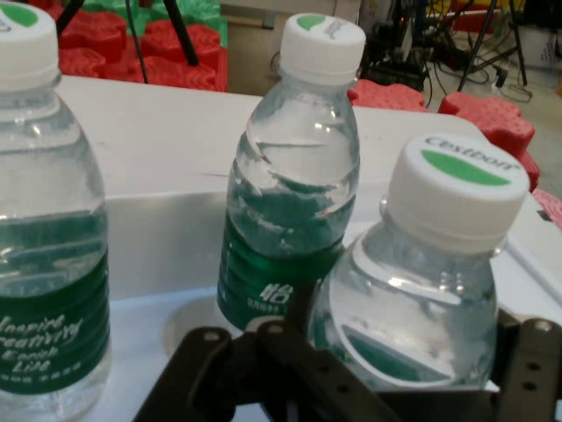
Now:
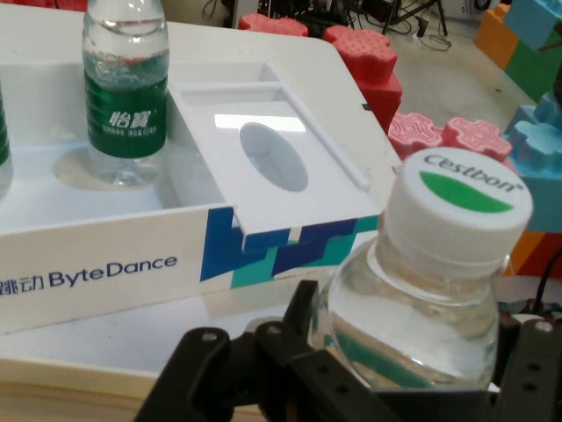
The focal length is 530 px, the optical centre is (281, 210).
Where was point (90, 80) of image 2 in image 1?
[237, 237]
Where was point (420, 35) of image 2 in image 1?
[499, 85]
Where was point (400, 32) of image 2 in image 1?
[477, 82]
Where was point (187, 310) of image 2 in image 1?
out of view
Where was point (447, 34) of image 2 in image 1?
[527, 84]
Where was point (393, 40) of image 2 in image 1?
[469, 91]
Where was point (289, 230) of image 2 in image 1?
out of view
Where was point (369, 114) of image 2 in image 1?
[551, 228]
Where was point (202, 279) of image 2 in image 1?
out of view
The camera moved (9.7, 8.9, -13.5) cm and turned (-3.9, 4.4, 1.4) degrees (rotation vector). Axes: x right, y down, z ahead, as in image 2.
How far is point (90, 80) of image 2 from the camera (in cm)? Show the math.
Same point in image 1: (237, 237)
Lens distortion: small
Corrected for the turn = (237, 237) rotated by (3.9, -4.4, -1.4) degrees = (196, 203)
Disparity in y = 203 - 80 = 123 px
Pixels from centre = 203 - 210 = -7 px
Depth = (focal length * move down - pixels from centre * move ahead) / disparity = (530 * 8.9 - (-7) * (-13.5)) / 123 = (4717 - 94.5) / 123 = 4622.5 / 123 = 37.6 cm
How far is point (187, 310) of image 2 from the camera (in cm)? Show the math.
Same point in image 1: out of view, so can't triangulate
Depth ~ 35.8 cm
